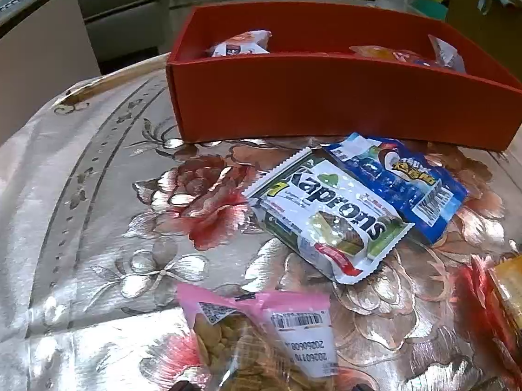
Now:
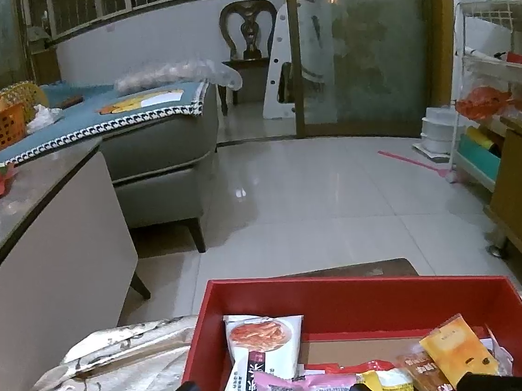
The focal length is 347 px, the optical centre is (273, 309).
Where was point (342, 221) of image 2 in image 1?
hidden
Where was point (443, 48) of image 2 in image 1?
out of view
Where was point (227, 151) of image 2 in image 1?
[180, 12]
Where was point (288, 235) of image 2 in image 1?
hidden
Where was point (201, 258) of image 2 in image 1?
hidden
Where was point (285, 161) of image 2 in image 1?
hidden
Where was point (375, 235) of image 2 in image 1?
hidden
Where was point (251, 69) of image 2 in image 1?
out of view
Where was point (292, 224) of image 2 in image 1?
hidden
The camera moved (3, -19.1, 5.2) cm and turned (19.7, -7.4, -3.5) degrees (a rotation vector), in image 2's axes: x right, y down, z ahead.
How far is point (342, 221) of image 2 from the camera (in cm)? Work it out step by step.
In image 1: hidden, so can't triangulate
Estimated depth ≈ 100.1 cm
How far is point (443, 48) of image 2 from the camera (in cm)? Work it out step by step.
In image 1: out of view, so can't triangulate
Estimated depth ≈ 112.4 cm
